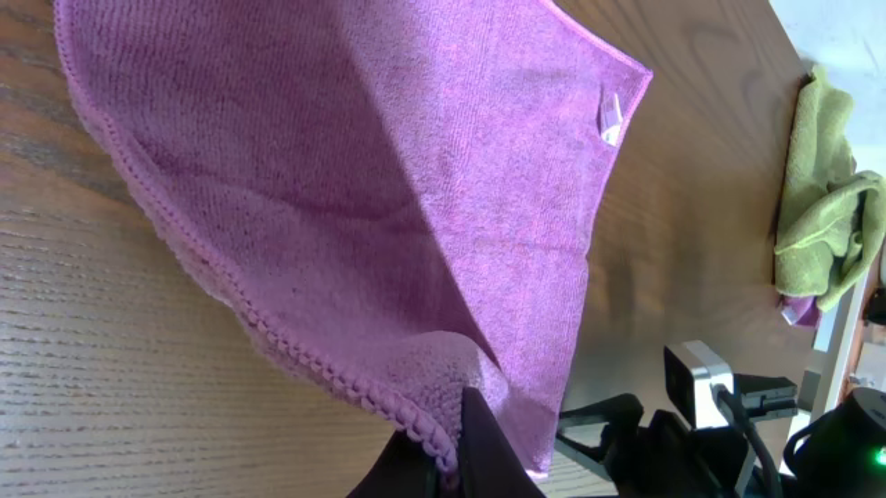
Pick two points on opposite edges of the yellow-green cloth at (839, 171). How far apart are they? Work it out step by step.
Real span ≈ 28.2 cm
Edges: (820, 308), (850, 97)
Span in pixels = √((850 − 820)² + (308 − 97)²) = 213 px
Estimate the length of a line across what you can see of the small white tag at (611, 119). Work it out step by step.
Real span ≈ 3.3 cm
Edges: (611, 94), (611, 144)
Span in pixels = 144 − 94 = 50 px
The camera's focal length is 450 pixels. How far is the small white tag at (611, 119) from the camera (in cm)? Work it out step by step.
Depth = focal length × real span ÷ span in pixels = 450 × 3.3 ÷ 50 = 29.7 cm
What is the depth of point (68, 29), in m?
0.138
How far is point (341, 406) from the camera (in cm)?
22.4
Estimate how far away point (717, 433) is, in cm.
26.5
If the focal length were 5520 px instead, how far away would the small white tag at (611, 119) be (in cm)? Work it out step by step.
Depth = focal length × real span ÷ span in pixels = 5520 × 3.3 ÷ 50 = 364.3 cm
